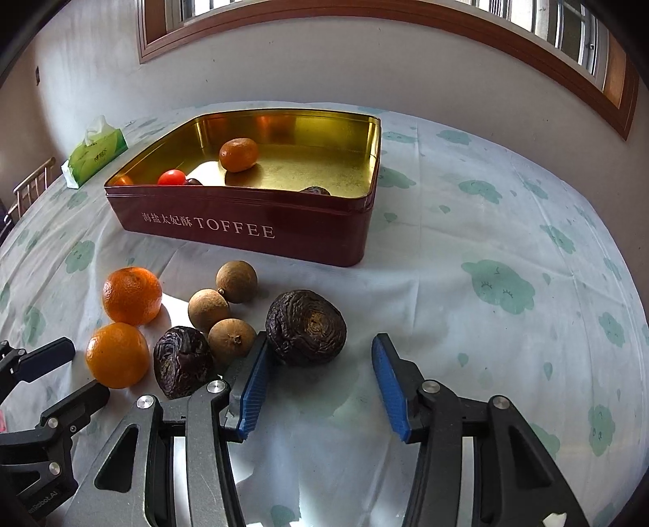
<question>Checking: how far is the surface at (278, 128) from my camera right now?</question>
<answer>10.3 in</answer>
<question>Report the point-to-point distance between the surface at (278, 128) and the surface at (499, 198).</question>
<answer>10.9 in</answer>
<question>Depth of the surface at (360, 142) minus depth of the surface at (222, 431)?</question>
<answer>7.6 in</answer>
